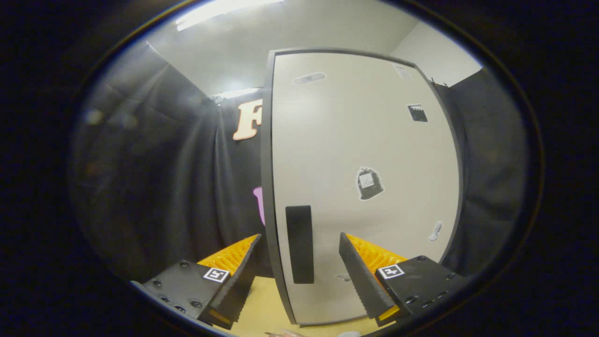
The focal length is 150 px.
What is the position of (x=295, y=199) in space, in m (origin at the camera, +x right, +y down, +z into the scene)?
(-0.011, 0.038, 0.203)

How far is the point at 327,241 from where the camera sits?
0.20m

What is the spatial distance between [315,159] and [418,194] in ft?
0.58

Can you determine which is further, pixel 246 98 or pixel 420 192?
pixel 246 98

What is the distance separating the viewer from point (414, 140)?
0.651 feet

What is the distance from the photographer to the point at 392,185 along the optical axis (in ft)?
0.64

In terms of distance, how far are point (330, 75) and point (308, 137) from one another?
0.15 metres

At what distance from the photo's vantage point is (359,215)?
0.20 m

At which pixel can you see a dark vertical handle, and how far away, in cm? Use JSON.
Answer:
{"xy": [299, 243], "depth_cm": 19.7}

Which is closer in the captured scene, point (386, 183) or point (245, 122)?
point (386, 183)

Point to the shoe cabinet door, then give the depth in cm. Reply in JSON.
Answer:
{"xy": [360, 186], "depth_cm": 19.9}

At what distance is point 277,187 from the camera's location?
206 millimetres

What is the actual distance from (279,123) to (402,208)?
0.24 meters

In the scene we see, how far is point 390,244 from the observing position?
0.19 metres

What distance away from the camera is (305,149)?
0.21 meters

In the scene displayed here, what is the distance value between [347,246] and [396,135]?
0.20 meters

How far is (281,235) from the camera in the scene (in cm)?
19.9

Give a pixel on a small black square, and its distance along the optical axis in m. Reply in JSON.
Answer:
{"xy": [417, 113], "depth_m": 0.202}

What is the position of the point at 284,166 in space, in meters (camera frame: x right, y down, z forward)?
(-0.026, -0.013, 0.208)

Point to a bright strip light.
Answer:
[219, 12]
